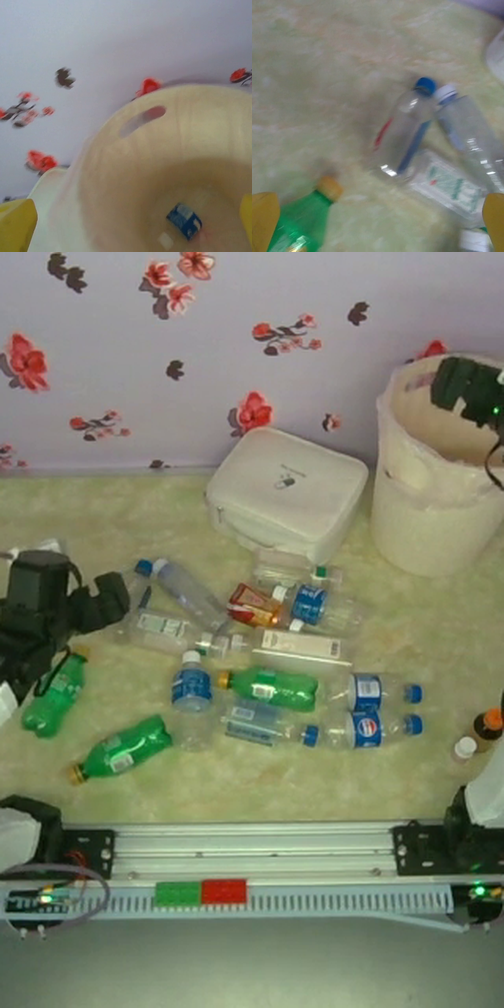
To get my fingers lined up with the bin at 210,131, which way and how far do I move sideways, in centimetres?
Answer: Probably 13.2cm right.
Along the gripper's pointing direction, how far is the fingertip plane from the bin at 210,131, in centimetres?
Answer: 25.1cm along the approach axis.
